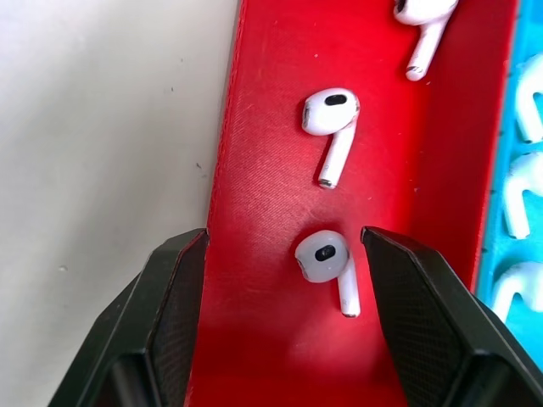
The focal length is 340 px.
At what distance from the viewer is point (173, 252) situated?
0.08 metres

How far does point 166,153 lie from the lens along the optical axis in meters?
0.12

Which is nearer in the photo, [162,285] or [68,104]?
[162,285]

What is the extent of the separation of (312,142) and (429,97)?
5.1 cm

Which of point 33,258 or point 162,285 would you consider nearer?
point 162,285

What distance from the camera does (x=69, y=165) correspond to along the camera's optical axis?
11.9cm

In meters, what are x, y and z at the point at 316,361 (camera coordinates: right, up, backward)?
(0.019, -0.059, -0.123)

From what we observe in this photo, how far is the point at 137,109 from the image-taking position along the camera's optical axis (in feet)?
0.40

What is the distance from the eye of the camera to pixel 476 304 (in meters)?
0.06

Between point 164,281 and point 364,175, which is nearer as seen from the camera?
point 164,281

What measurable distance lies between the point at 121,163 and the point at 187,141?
0.082 ft

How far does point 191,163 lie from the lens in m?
0.13

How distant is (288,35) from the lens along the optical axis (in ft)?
0.40

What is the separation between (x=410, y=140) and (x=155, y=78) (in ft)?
0.33

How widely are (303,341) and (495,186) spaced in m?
0.08

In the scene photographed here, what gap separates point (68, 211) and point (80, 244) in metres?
0.01

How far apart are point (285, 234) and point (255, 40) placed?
0.233 ft

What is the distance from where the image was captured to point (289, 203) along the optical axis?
12.3cm

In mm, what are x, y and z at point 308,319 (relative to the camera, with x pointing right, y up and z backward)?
(15, -43, -123)

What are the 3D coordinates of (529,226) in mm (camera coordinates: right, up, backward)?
(102, -10, -128)

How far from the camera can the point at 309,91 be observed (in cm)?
12.3
